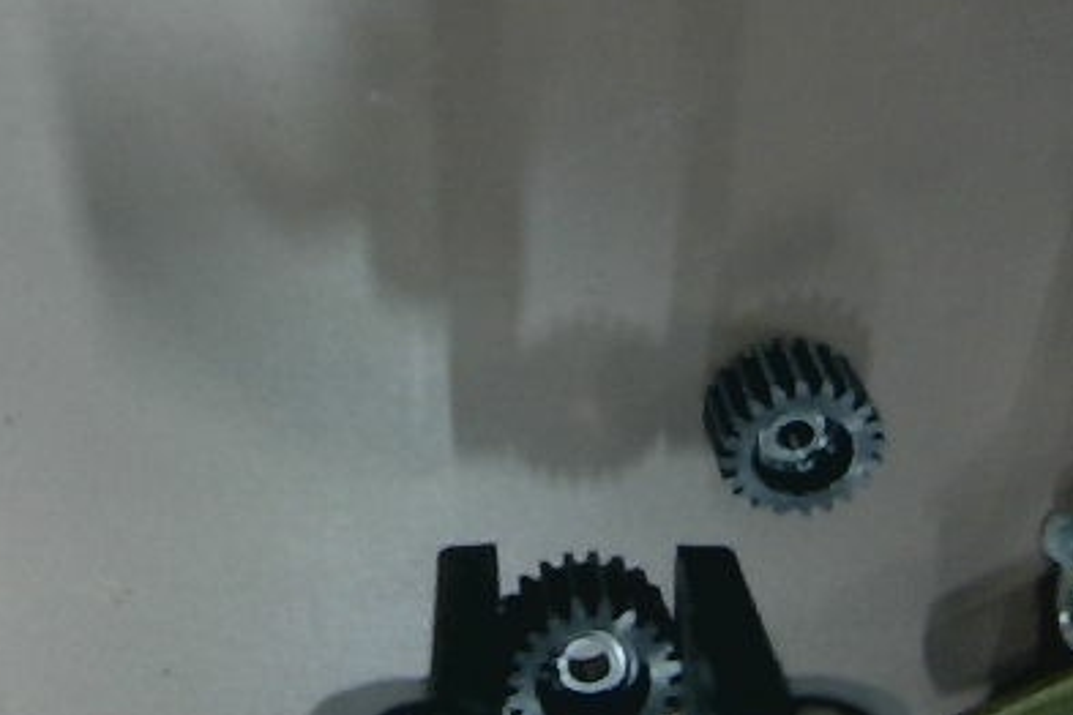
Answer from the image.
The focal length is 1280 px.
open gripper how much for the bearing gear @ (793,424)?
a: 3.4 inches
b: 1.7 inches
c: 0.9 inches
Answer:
c
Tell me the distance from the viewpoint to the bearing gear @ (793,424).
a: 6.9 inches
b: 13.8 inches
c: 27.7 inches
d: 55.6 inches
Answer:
a
